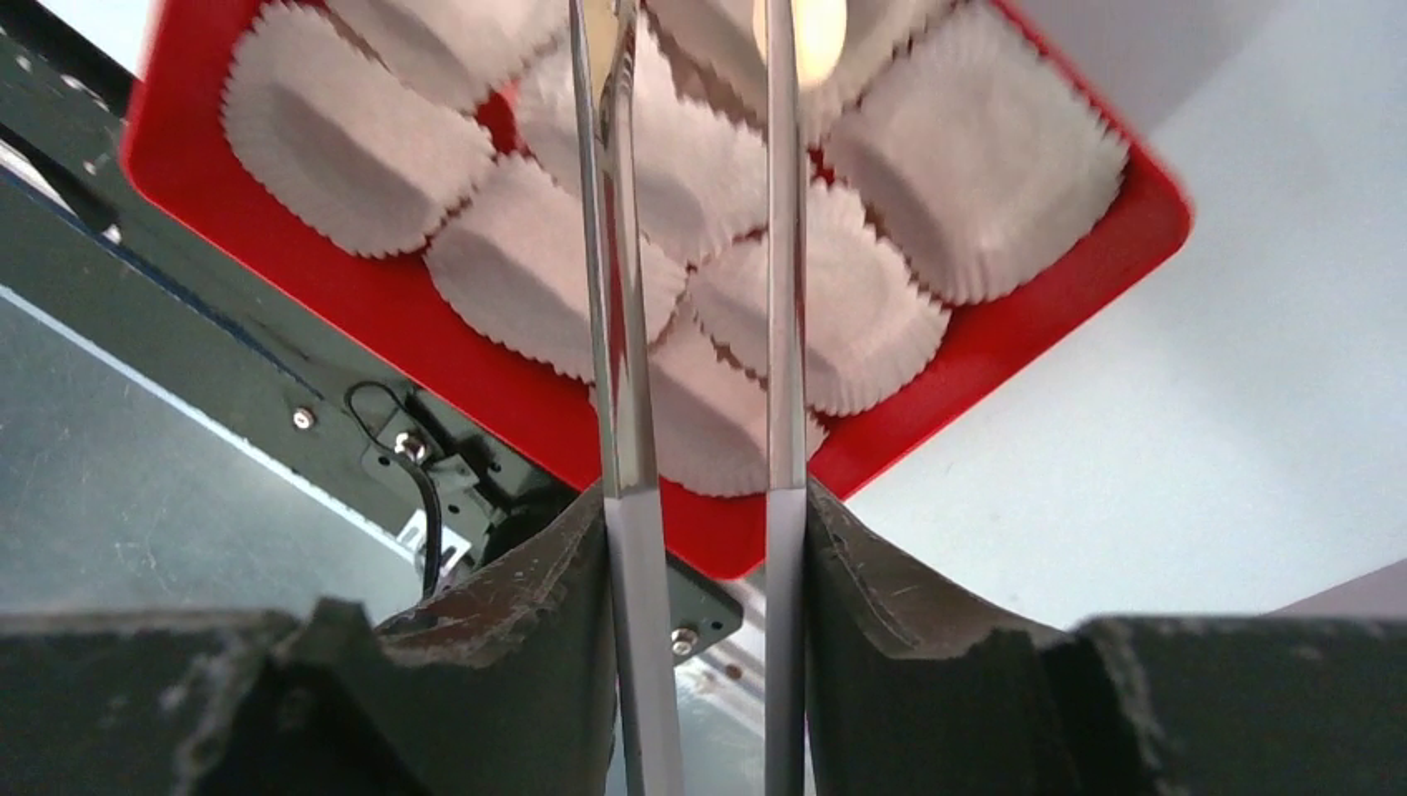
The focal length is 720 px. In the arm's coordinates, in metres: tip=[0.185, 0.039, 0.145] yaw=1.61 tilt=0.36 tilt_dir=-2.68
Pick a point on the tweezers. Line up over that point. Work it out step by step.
Tweezers: at (603, 108)
Spot straight below the gripper: (760, 269)
Gap right in the image ~ -0.018 m
Gap up in the image ~ 0.072 m
Image right, in the arm's axes = (cos(yaw), sin(yaw)) = (cos(1.61), sin(1.61)) = (-0.039, 0.999)
Image up, in the arm's axes = (-sin(yaw), cos(yaw)) = (-0.999, -0.039)
Move = gap right * image right + gap up * image up = -0.018 * (-0.039, 0.999) + 0.072 * (-0.999, -0.039) = (-0.071, -0.021) m
Goal = tip + move = (0.185, 0.039) + (-0.071, -0.021) = (0.114, 0.018) m
Distance to move = sqrt((-0.071)**2 + (-0.021)**2) = 0.074 m
Lined up before moving (within 0.02 m)? 0.074 >= 0.02, so no
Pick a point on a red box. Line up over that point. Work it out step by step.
Red box: at (374, 297)
Spot straight below the gripper: (760, 269)
Gap right in the image ~ -0.140 m
Gap up in the image ~ -0.011 m
Image right, in the arm's axes = (cos(yaw), sin(yaw)) = (cos(1.61), sin(1.61)) = (-0.039, 0.999)
Image up, in the arm's axes = (-sin(yaw), cos(yaw)) = (-0.999, -0.039)
Move = gap right * image right + gap up * image up = -0.140 * (-0.039, 0.999) + (-0.011) * (-0.999, -0.039) = (0.016, -0.139) m
Goal = tip + move = (0.185, 0.039) + (0.016, -0.139) = (0.201, -0.100) m
Distance to move = sqrt(0.016**2 + (-0.139)**2) = 0.140 m
Lined up before moving (within 0.02 m)? 0.140 >= 0.02, so no
